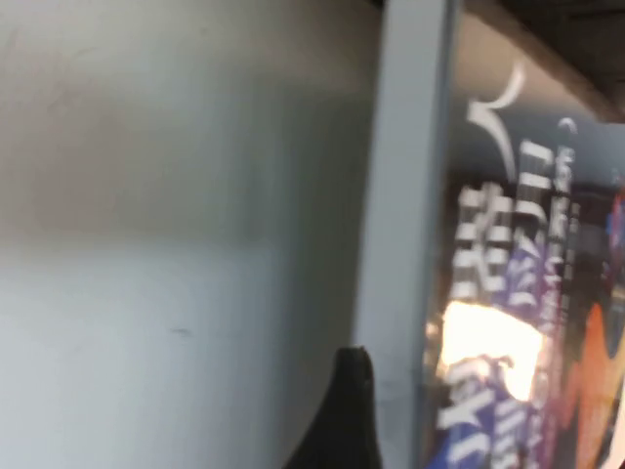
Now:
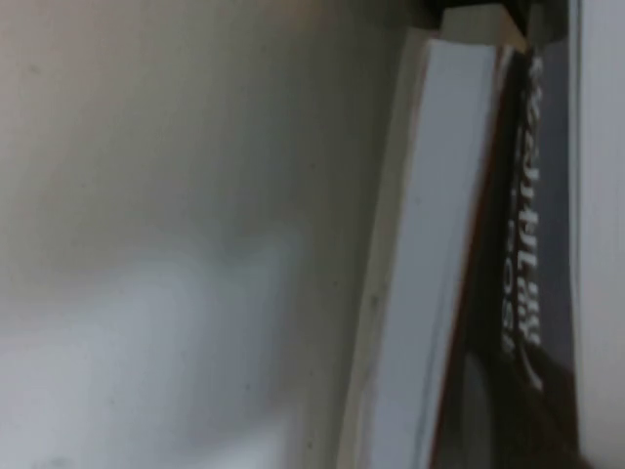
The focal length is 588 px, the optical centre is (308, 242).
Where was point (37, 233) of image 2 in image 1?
[168, 205]
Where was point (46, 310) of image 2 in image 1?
[172, 258]
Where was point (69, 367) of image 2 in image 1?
[186, 302]
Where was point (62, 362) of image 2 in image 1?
[182, 297]
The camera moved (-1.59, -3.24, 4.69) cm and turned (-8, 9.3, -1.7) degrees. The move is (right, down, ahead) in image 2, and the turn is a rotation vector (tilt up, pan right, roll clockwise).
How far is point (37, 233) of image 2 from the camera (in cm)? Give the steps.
In image 1: (168, 205)
Lens distortion: small
Without the rotation = (168, 205) rotated by (8, -9.3, 1.7) degrees = (61, 111)
Disparity in y = 111 - 233 = -122 px
Pixels from centre = 111 - 242 = -131 px
Depth = (focal length · move down - pixels from centre · move ahead) / disparity = (588 · (-3.24) - (-131) · 4.69) / (-122) = (-1905.12 - (-614.39)) / (-122) = -1290.73 / (-122) = 10.6 cm
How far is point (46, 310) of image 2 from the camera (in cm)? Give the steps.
In image 1: (172, 258)
Lens distortion: small
Without the rotation = (172, 258) rotated by (8, -9.3, 1.7) degrees = (66, 168)
Disparity in y = 168 - 310 = -142 px
Pixels from centre = 168 - 242 = -74 px
Depth = (focal length · move down - pixels from centre · move ahead) / disparity = (588 · (-3.24) - (-74) · 4.69) / (-142) = (-1905.12 - (-347.06)) / (-142) = -1558.06 / (-142) = 11.0 cm
